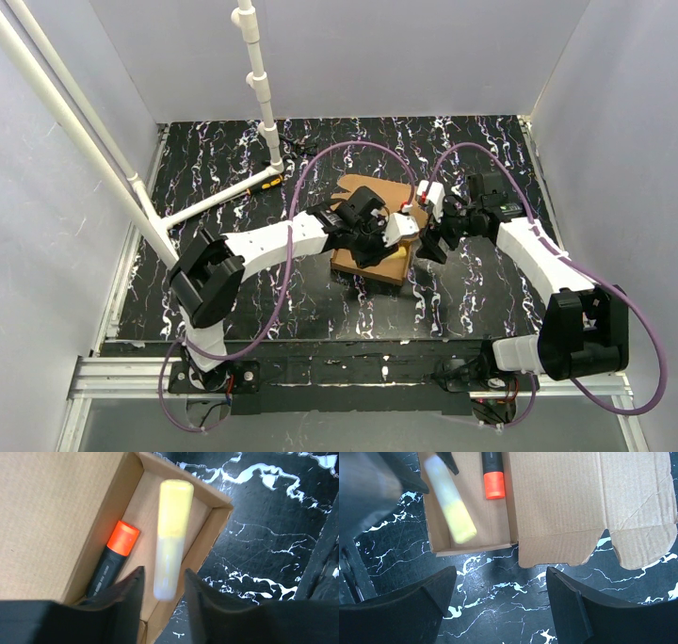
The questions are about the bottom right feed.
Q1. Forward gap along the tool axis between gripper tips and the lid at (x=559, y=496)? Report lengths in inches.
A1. About 2.7 in.

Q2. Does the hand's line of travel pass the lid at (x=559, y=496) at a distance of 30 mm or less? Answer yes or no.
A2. No.

